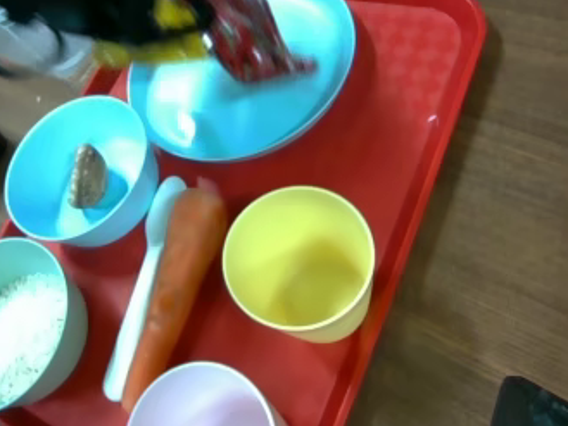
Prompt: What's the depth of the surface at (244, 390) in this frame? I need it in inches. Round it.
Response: 11 in

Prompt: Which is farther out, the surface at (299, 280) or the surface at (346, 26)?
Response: The surface at (346, 26)

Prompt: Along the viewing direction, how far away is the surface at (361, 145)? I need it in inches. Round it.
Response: 16 in

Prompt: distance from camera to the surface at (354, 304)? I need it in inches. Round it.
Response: 11 in

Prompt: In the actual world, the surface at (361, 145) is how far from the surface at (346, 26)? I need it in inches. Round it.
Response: 4 in

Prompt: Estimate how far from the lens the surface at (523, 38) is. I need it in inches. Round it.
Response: 16 in

